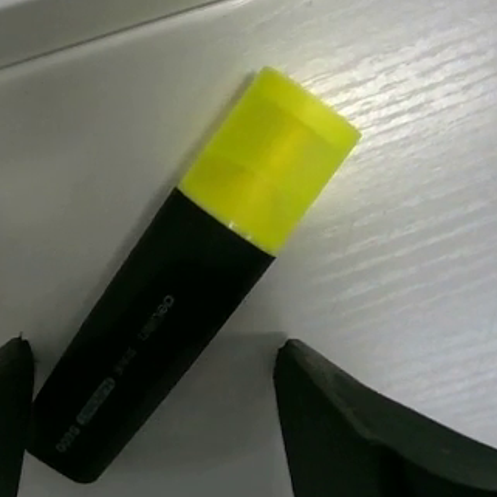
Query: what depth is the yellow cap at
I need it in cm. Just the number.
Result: 12.5
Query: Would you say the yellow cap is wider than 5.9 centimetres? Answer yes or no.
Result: No
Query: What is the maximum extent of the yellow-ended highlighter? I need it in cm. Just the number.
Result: 10.2
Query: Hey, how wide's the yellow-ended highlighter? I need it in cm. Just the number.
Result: 2.6
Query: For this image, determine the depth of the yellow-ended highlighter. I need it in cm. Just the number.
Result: 12.8
